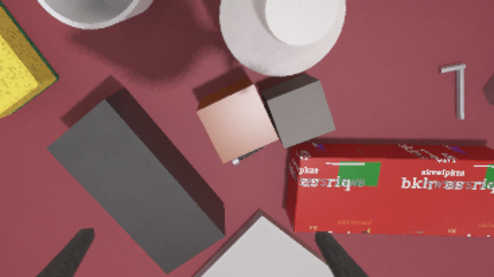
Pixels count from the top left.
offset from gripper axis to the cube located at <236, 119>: Right by 2.4 centimetres, up by 0.7 centimetres.
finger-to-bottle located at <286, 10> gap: 9.6 centimetres.
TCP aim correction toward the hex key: Right by 21.6 centimetres, up by 2.8 centimetres.
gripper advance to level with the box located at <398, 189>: 15.0 centimetres.
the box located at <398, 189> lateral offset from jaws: Right by 16.2 centimetres.
